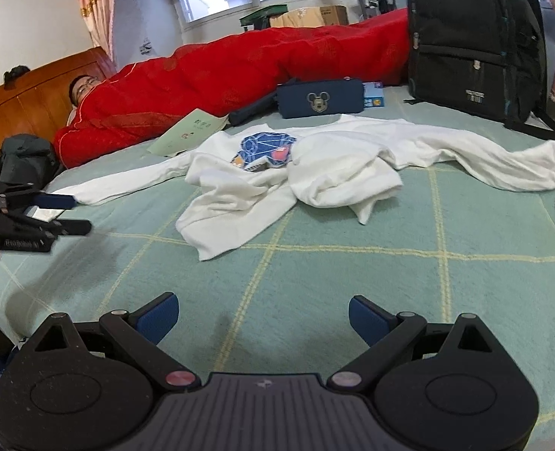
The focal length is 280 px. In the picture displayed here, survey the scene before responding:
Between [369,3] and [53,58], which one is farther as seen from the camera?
[369,3]

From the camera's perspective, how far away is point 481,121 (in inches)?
17.16

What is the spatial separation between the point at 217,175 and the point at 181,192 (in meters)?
0.14

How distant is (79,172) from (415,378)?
3.222 ft

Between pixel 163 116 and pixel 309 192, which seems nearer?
pixel 309 192

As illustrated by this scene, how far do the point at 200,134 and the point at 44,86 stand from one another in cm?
118.4

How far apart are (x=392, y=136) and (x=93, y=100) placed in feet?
3.48

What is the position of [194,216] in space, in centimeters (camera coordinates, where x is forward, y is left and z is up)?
(27.5, 8.4, 0.9)

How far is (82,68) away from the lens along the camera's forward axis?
3.884 feet

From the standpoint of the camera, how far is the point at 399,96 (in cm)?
61.0

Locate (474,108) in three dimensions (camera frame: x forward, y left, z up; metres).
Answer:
(0.460, -0.429, 0.254)

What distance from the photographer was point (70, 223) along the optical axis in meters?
0.22

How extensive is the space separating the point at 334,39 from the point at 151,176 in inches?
22.74

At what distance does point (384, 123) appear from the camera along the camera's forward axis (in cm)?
40.9

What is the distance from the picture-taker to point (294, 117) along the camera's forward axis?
0.61 metres

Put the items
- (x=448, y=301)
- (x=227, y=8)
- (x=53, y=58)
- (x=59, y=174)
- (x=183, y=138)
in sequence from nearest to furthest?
(x=448, y=301) < (x=183, y=138) < (x=59, y=174) < (x=53, y=58) < (x=227, y=8)

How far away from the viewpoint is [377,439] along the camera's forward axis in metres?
0.04

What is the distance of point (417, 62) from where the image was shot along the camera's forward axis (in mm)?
546

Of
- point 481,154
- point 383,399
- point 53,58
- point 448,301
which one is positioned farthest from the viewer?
point 53,58

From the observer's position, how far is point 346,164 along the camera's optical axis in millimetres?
266

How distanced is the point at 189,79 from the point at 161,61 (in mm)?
212

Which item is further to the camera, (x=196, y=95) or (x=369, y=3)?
(x=369, y=3)

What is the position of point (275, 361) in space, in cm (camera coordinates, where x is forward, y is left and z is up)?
(17.6, 0.1, -9.3)
